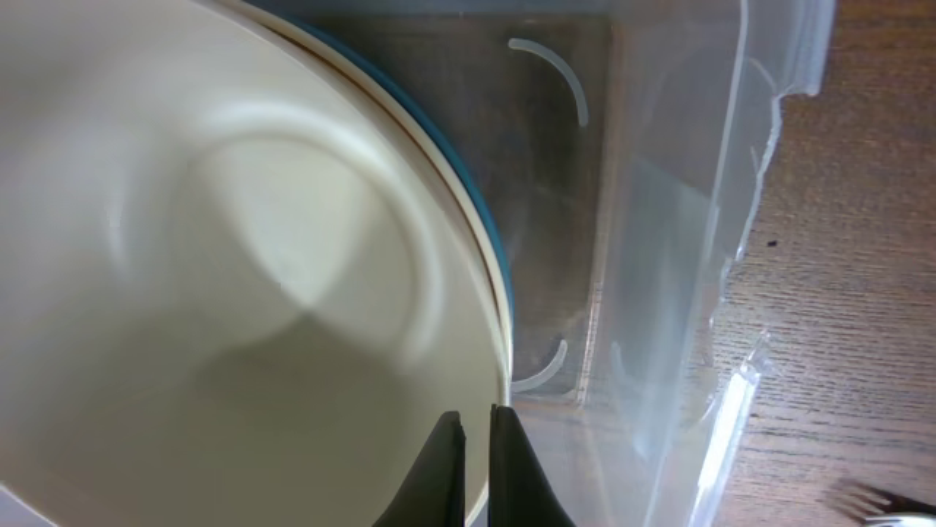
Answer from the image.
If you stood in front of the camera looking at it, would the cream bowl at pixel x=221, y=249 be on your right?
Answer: yes
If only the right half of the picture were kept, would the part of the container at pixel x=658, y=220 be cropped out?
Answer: no
